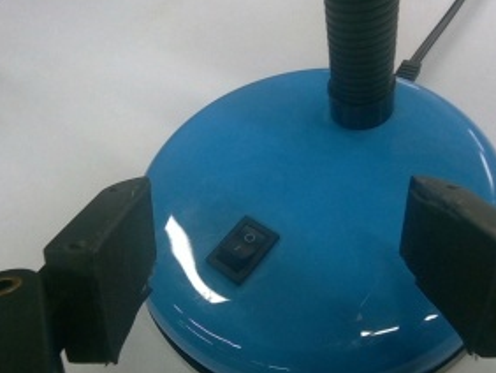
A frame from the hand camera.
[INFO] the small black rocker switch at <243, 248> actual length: 21mm.
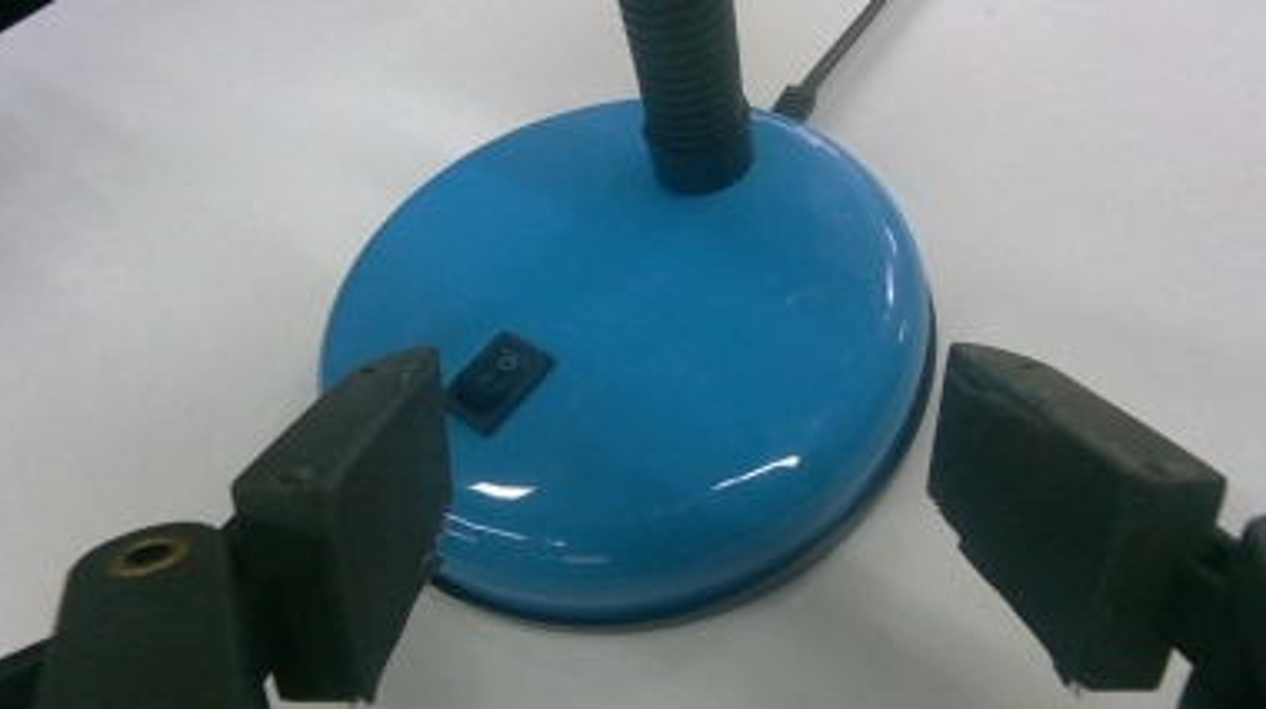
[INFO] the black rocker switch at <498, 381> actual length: 21mm.
